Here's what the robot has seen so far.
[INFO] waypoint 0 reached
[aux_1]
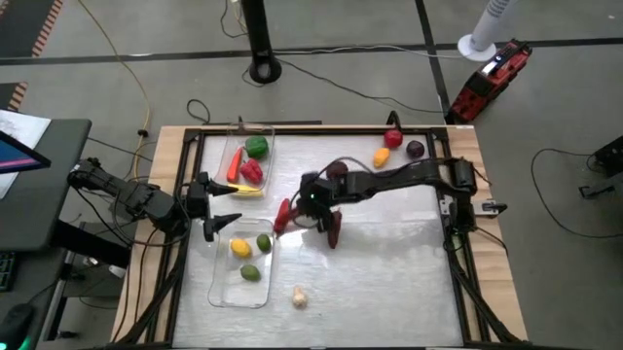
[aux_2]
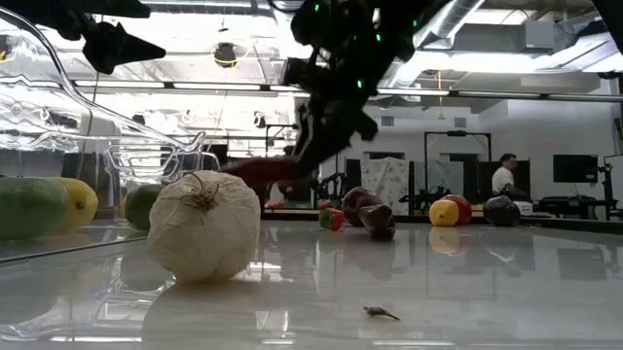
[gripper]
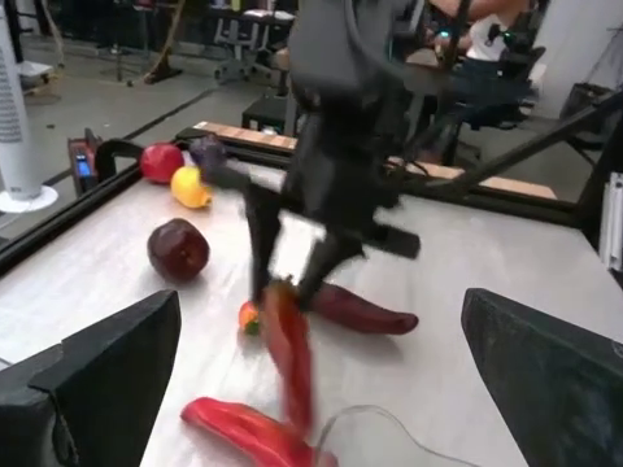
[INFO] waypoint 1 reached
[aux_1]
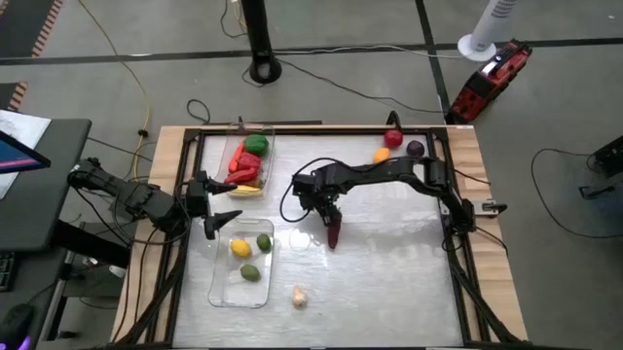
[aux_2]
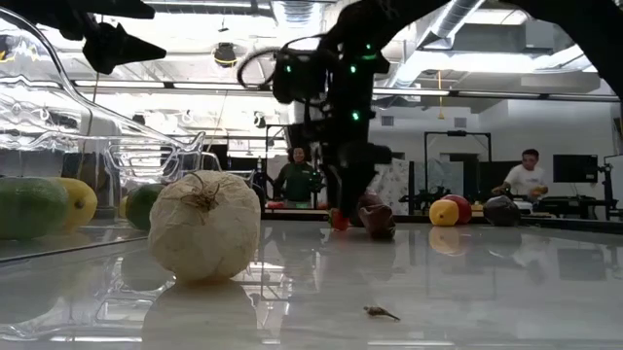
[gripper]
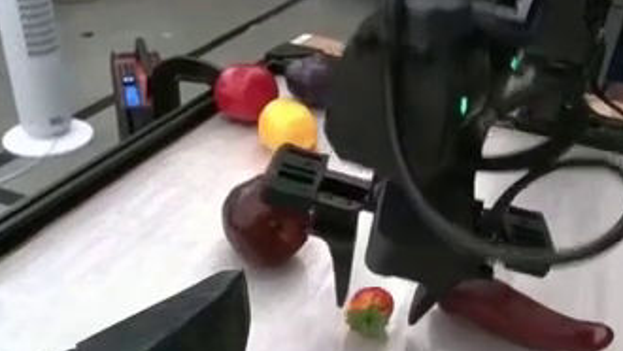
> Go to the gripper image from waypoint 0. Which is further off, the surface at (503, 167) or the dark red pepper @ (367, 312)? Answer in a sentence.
The surface at (503, 167) is further away.
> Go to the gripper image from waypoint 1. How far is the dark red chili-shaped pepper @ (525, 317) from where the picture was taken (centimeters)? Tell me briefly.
Looks like 40.0 centimetres.
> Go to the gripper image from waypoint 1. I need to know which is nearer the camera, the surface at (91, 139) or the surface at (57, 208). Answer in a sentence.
That's the surface at (57, 208).
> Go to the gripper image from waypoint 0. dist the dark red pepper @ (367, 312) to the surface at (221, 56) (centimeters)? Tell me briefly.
Somewhere around 523.5 centimetres.
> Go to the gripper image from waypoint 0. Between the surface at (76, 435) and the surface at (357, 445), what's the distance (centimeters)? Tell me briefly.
Just about 31.5 centimetres.
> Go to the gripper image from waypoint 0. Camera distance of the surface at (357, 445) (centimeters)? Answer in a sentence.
It's roughly 33.5 centimetres from the lens.
